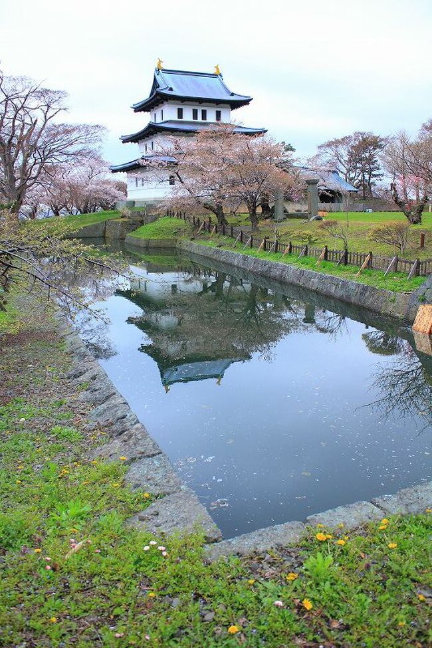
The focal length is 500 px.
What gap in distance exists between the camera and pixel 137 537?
4734 mm

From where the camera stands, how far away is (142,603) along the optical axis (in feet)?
12.9

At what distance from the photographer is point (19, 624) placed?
3648 mm

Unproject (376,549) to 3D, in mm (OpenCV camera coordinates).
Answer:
(1457, 2045, 4500)

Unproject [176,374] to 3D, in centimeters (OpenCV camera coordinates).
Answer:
(-89, 114, 1120)

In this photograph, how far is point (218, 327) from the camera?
1562cm

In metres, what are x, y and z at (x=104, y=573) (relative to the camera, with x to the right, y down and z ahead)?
(-0.96, 2.13, 4.24)

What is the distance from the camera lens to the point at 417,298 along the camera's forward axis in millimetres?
14672

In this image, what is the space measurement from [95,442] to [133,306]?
41.8ft

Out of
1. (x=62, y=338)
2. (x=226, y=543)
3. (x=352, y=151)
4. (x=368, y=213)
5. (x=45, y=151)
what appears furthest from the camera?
(x=352, y=151)

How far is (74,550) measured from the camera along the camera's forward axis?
4.49m

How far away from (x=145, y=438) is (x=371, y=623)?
397cm

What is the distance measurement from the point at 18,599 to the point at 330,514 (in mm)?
3051

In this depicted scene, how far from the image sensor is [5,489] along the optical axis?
5617 mm

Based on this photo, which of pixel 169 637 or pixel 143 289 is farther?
pixel 143 289

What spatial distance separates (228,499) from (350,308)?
40.9ft

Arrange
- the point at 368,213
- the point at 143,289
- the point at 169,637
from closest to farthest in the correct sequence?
the point at 169,637 → the point at 143,289 → the point at 368,213

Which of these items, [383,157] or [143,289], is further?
[383,157]

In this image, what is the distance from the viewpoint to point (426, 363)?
11.7 m

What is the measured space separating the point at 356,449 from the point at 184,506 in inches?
127

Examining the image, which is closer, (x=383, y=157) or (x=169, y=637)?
(x=169, y=637)

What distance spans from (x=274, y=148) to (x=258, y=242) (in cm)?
611

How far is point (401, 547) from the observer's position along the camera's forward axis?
4.48 m
